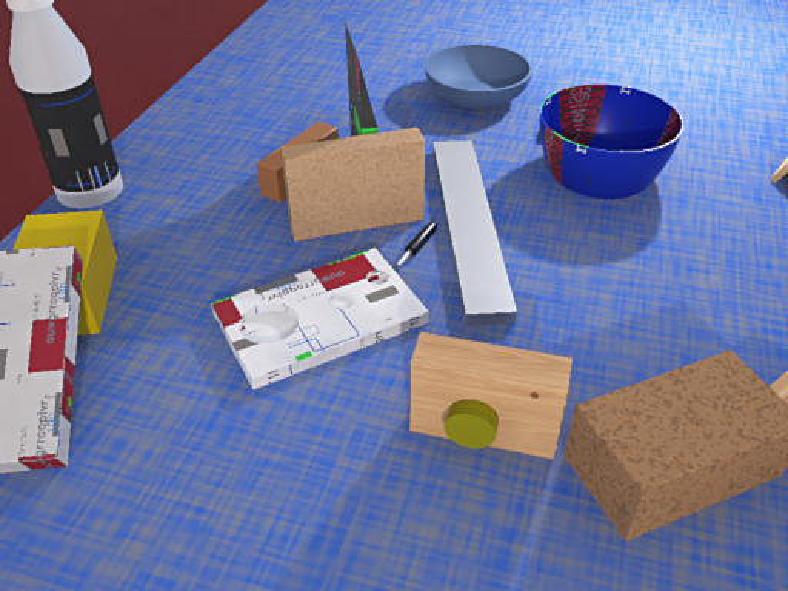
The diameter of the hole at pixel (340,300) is 0.02 m.
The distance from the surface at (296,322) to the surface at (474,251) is 0.14 m.
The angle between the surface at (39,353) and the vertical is 68°.
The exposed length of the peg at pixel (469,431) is 0.01 m.
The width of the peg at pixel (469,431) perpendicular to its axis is 0.03 m.
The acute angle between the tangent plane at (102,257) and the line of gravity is 0°.
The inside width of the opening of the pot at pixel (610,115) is 0.11 m.
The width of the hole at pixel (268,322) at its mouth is 0.04 m.
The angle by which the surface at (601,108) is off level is 77°.
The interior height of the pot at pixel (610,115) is 0.04 m.
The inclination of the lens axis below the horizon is 41°.
